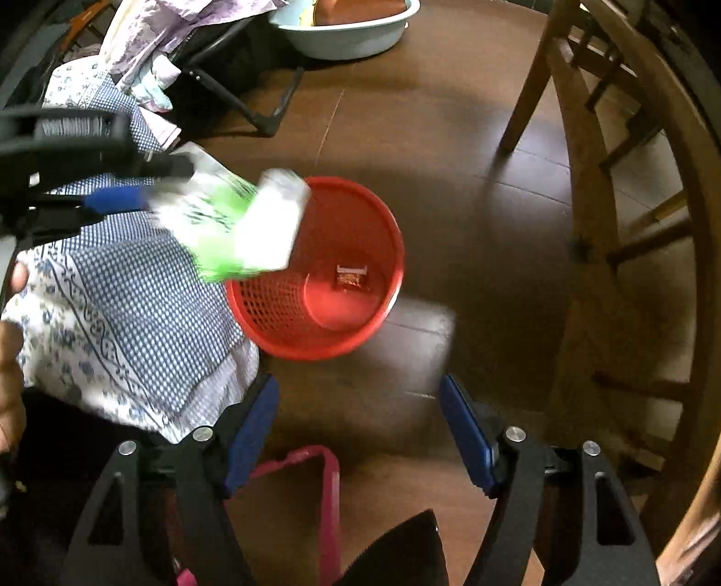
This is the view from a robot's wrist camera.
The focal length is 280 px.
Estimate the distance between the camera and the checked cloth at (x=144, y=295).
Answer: Approximately 227 mm.
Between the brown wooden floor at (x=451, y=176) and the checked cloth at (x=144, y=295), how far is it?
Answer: Approximately 513 mm.
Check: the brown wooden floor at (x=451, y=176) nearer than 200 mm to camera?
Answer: No.
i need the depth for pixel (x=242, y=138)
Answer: Approximately 574 mm.
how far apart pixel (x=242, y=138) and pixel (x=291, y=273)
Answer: Approximately 413 mm.
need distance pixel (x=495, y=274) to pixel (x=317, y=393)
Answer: Approximately 364 mm.
